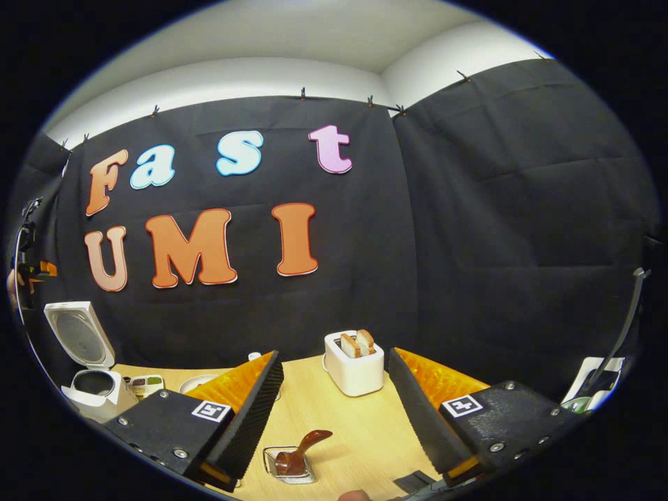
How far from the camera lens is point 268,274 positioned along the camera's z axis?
789mm

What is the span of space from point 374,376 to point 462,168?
0.84 metres

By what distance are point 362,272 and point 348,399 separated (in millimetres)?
560

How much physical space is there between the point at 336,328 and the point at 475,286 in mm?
585

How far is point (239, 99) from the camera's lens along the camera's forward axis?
729 millimetres

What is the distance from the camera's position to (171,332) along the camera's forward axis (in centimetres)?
66.3

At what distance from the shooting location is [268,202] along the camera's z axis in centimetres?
78.7

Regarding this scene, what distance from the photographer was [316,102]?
2.761ft

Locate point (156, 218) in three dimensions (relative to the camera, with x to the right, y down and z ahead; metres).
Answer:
(-0.687, -0.147, 0.647)

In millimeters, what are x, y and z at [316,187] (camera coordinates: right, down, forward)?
(-69, -282, 844)

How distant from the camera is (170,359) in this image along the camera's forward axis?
65.1 centimetres

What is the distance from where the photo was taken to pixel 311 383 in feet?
1.90

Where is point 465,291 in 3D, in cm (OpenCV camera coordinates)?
(50.1, 17.3, 72.4)

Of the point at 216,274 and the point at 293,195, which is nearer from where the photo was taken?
the point at 216,274

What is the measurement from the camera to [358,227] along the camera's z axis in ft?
2.96

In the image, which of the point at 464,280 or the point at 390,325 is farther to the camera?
the point at 390,325

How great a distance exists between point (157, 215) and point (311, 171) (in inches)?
25.69

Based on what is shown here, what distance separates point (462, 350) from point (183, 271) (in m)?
1.15

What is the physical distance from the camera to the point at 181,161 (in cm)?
67.0

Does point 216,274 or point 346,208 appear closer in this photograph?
point 216,274

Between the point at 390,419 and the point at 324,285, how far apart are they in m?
0.60
